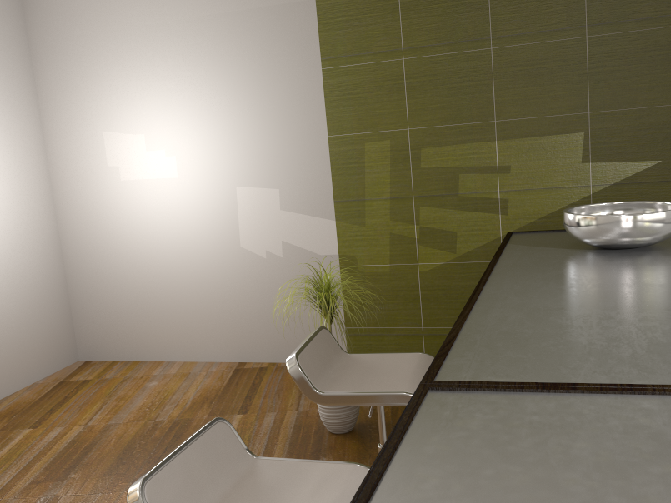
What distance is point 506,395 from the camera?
3.28 ft

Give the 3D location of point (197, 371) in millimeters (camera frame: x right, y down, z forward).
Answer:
(-947, 819, 5050)

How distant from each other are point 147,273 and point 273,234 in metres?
1.03

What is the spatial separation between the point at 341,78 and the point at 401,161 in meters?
0.64

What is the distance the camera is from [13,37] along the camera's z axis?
509 centimetres

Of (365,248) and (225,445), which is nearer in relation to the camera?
(225,445)

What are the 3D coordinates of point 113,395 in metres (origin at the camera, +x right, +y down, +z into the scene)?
(-1.41, 0.92, 4.68)

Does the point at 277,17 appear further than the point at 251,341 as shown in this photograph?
No

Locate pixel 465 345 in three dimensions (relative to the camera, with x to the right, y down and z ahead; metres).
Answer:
(0.22, 0.16, 1.24)

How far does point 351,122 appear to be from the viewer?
182 inches

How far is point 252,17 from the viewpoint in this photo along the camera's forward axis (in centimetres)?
470

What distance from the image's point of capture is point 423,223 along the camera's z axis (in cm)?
459

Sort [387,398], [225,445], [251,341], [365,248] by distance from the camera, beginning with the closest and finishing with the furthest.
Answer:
1. [225,445]
2. [387,398]
3. [365,248]
4. [251,341]

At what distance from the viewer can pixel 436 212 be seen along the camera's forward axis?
4.56 metres

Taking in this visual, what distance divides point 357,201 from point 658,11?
200 cm

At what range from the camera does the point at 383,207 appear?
183 inches

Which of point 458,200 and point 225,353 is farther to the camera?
point 225,353

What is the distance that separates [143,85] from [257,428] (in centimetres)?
250

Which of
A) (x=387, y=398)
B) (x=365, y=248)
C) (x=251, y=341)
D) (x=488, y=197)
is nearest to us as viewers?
(x=387, y=398)

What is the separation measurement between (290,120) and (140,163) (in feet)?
3.78

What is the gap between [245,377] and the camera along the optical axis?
4809 mm

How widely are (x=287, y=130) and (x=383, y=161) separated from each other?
26.0 inches

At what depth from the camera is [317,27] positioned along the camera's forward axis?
458 cm
